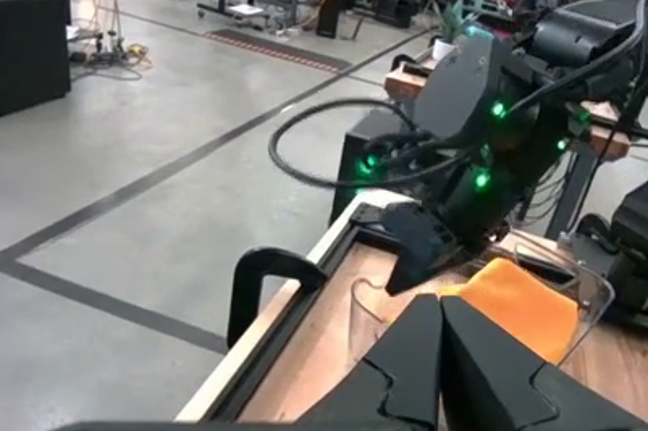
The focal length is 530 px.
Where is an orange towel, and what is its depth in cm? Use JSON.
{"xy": [522, 305], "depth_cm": 46.0}
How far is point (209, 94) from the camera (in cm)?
362.2
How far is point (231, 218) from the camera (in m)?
2.34
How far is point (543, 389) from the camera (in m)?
0.07
